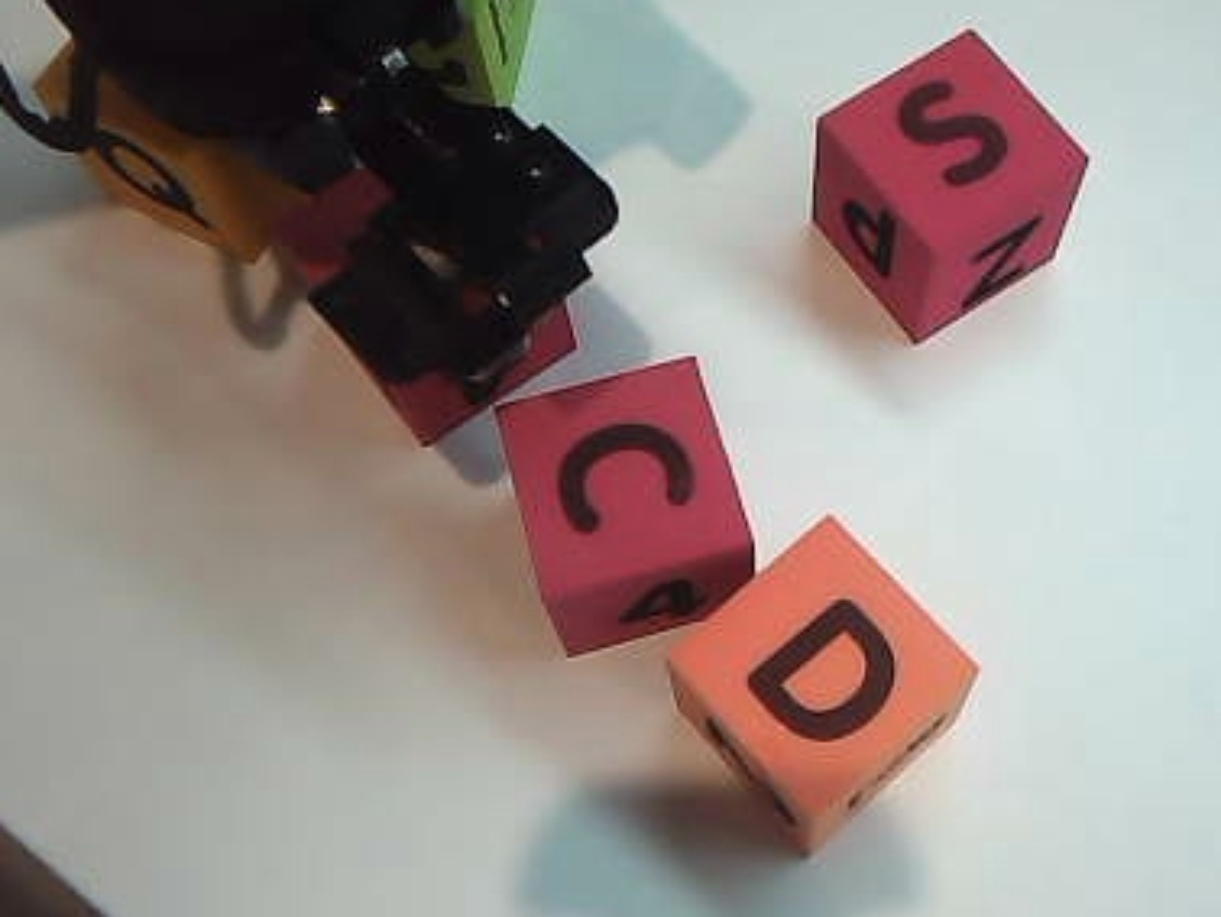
Does the lime green block at (474, 66) need to move down or up in the image so that it reaches the orange block at (821, 675)?

down

Looking at the gripper camera image, is the pink-red block at (950, 179) narrower than 3.2 cm? Yes or no?

no

Image-space vertical direction needed to move the orange block at (821, 675) onto the pink-red block at (950, 179): up or down?

up

